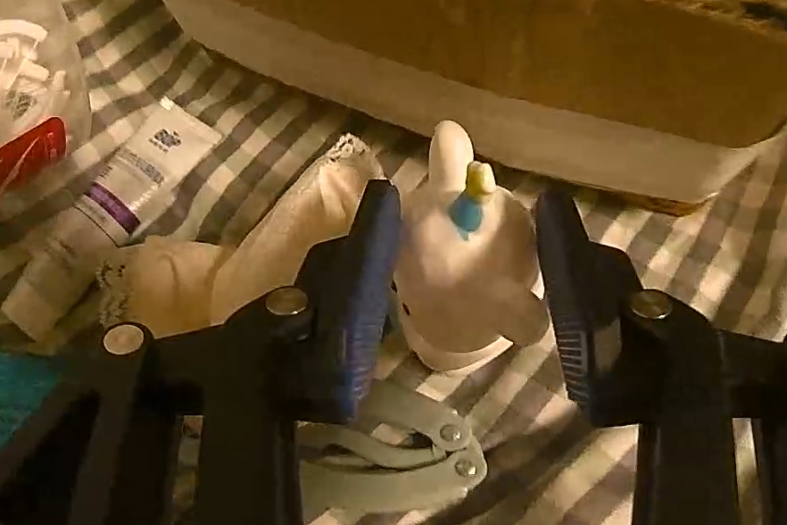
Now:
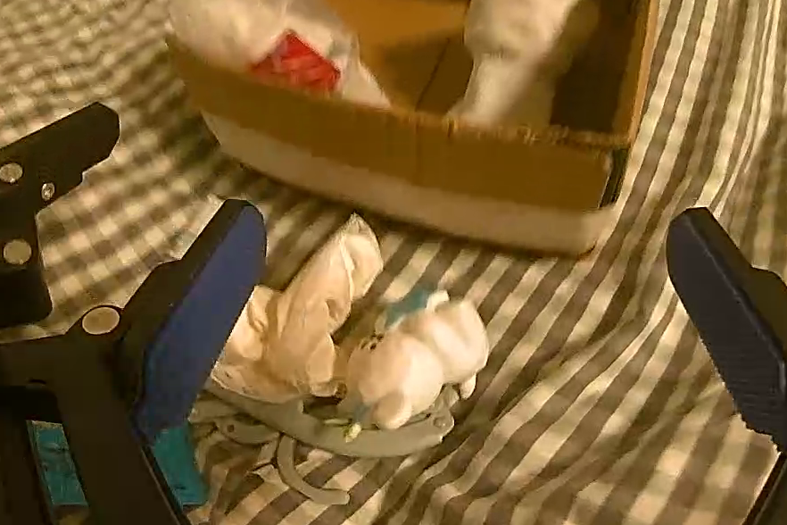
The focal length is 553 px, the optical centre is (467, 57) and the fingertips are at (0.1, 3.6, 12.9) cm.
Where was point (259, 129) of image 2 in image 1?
out of view
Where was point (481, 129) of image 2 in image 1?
out of view
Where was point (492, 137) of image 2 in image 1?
out of view
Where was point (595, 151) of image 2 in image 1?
out of view
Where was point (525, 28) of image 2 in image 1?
out of view
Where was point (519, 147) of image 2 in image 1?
[673, 12]
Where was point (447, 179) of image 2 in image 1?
[516, 71]
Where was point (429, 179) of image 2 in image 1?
[483, 73]
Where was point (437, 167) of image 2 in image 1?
[502, 49]
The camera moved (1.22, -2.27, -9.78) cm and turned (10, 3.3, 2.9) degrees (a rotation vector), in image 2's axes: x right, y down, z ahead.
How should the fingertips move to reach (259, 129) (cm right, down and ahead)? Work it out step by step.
Match in image 1: out of view, so can't triangulate
Estimated depth ≈ 25.2 cm
Right of the camera ≈ -10.1 cm
Down from the camera ≈ 3.4 cm
From the fingertips = (right, down, depth) - fingertips = (-10.1, 3.4, 25.2) - (0.1, 3.6, 12.9) = (-10.2, -0.2, 12.3) cm
Between the fingers? no
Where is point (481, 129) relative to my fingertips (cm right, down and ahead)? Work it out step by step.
Match in image 1: out of view, so can't triangulate
Estimated depth ≈ 20.1 cm
Right of the camera = (x - centre x) * depth / focal length = (481 - 467) * 20.1 / 553 = 0.5 cm
Down from the camera = (y - centre y) * depth / focal length = (129 - 57) * 20.1 / 553 = 2.6 cm
From the fingertips = (right, down, depth) - fingertips = (0.5, 2.6, 20.1) - (0.1, 3.6, 12.9) = (0.4, -1.0, 7.2) cm
Between the fingers? no
